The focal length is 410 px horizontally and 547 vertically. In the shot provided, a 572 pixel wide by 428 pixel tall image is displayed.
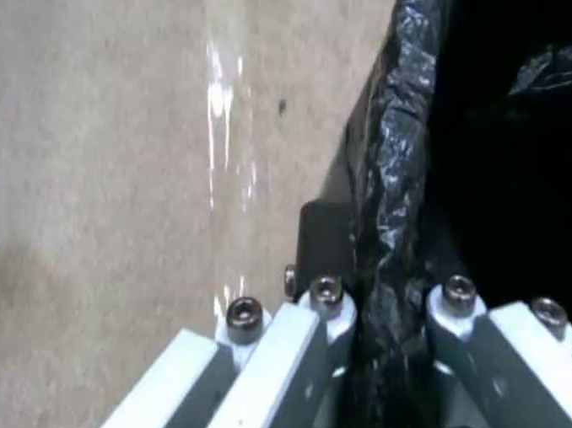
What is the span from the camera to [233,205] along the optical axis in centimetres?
38.9

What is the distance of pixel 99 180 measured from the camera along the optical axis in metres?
0.38

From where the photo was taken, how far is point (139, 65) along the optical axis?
0.42 meters

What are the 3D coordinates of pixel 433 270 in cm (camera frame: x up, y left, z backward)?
(-1.0, -3.5, -9.5)

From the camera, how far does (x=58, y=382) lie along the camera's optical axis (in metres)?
0.33

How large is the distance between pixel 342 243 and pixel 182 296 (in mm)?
278

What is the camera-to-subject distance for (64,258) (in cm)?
35.9

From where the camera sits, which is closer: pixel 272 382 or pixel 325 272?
pixel 272 382

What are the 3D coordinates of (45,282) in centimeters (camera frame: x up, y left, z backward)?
(-4.1, 19.1, -35.1)

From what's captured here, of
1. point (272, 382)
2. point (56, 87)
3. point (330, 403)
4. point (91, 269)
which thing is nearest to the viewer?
point (272, 382)

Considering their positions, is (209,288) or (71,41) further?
(71,41)

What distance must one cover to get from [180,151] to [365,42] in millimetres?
229

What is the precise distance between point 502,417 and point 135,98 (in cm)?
40.0

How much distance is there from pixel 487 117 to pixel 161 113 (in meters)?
0.31

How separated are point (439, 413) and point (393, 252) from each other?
0.03 m

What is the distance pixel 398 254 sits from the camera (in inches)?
3.66

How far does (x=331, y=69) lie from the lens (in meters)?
0.45

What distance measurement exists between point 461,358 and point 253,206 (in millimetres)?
316

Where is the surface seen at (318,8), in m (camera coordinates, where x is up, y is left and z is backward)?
(0.180, -0.039, -0.474)

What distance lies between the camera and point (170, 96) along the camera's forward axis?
416 millimetres

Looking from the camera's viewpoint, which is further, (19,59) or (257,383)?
(19,59)

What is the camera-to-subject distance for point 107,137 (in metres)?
0.40

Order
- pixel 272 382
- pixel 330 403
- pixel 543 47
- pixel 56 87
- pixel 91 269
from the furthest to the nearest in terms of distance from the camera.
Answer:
pixel 56 87, pixel 91 269, pixel 543 47, pixel 330 403, pixel 272 382
